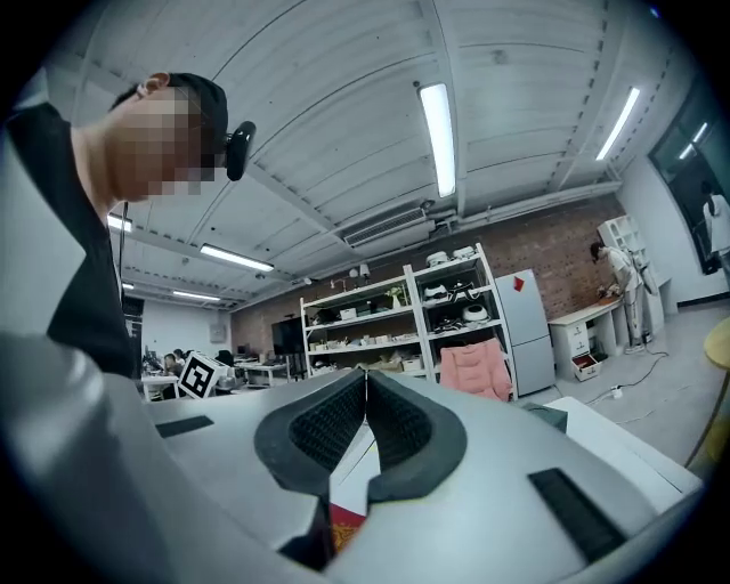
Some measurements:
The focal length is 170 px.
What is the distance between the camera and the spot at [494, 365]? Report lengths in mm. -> approx. 1347 mm
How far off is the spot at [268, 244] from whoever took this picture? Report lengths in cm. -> approx. 277.7 cm
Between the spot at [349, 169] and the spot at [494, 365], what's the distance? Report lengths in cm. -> approx. 252.1 cm
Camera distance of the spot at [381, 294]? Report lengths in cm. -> approx. 287.0 cm
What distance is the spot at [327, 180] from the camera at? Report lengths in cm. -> approx. 179.5 cm
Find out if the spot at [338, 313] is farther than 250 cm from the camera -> yes
